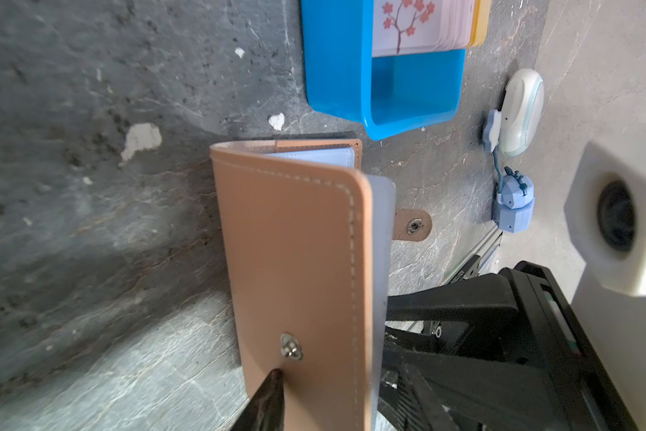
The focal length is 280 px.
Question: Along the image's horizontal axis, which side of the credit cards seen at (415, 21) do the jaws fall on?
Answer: Left.

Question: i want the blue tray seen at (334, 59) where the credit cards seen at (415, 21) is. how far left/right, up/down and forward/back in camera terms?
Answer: Right by 3.0 cm, up by 1.2 cm, back by 0.1 cm.

